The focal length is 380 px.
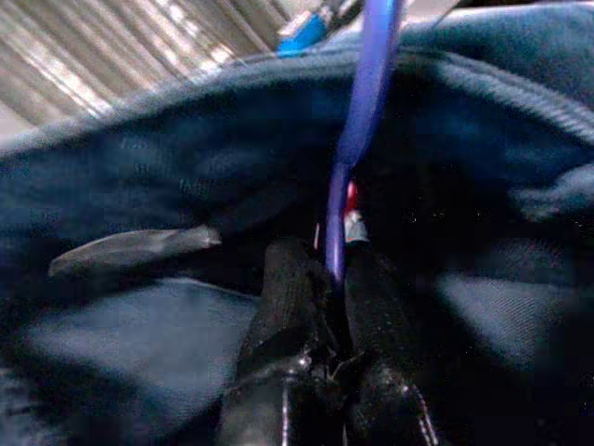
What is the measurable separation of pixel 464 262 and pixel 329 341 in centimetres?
6.3

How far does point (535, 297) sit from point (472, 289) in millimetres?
15

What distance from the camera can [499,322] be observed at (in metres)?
0.100

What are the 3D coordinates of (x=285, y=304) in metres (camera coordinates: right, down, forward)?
(-0.002, 0.014, 0.065)

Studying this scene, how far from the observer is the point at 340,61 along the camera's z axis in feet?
0.216

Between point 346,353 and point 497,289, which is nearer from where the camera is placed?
point 346,353

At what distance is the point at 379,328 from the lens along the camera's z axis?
0.062 meters

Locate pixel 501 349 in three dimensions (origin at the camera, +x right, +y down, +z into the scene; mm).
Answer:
(54, 34, 98)

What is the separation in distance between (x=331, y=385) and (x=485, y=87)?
2.17 inches

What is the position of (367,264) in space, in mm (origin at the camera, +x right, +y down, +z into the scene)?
(14, 9, 77)

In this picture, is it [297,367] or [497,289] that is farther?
[497,289]

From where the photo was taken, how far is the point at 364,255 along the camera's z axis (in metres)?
0.080

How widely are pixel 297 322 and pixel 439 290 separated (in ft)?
0.214

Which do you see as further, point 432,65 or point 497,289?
point 497,289

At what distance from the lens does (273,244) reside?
79mm

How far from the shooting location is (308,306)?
6.4 centimetres

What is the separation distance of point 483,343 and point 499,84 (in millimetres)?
70

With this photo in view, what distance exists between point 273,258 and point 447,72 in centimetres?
4.7

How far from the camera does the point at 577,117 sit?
0.200ft

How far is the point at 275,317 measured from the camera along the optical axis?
0.207ft

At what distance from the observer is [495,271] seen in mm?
102
